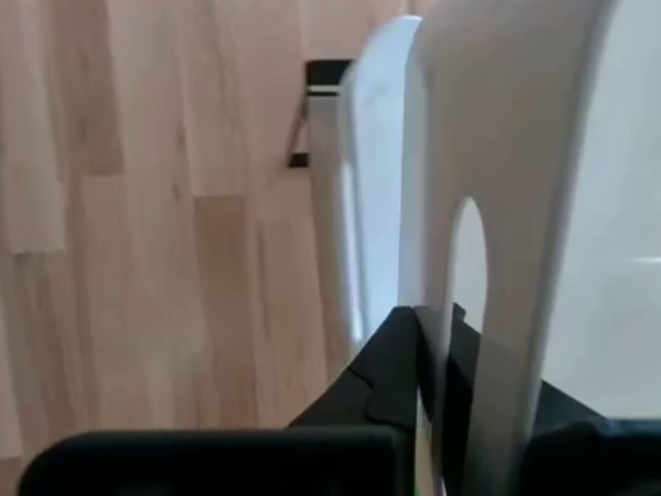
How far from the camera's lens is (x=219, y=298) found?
0.383 meters

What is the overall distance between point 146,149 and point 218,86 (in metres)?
0.070

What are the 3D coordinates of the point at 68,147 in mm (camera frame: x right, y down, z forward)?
(-184, -71, 358)

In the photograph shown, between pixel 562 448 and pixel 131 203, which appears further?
pixel 131 203

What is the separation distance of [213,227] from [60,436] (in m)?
0.187

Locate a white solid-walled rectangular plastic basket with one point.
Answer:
[636,198]

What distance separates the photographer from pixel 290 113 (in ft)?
1.253

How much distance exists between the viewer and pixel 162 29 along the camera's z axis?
36.2 centimetres

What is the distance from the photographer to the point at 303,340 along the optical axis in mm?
396

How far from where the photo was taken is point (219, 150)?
37.5 cm

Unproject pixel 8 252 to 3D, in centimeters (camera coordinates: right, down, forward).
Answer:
(-22.3, 0.3, 35.7)

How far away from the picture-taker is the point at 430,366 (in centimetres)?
8.9

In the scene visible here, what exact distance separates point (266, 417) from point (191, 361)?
7.4cm

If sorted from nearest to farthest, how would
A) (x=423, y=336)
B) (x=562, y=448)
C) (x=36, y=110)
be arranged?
1. (x=562, y=448)
2. (x=423, y=336)
3. (x=36, y=110)

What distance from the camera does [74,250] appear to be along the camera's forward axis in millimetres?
363

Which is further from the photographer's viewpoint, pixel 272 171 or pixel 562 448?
pixel 272 171

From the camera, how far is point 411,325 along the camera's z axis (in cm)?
9.3

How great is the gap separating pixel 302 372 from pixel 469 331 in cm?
32.5
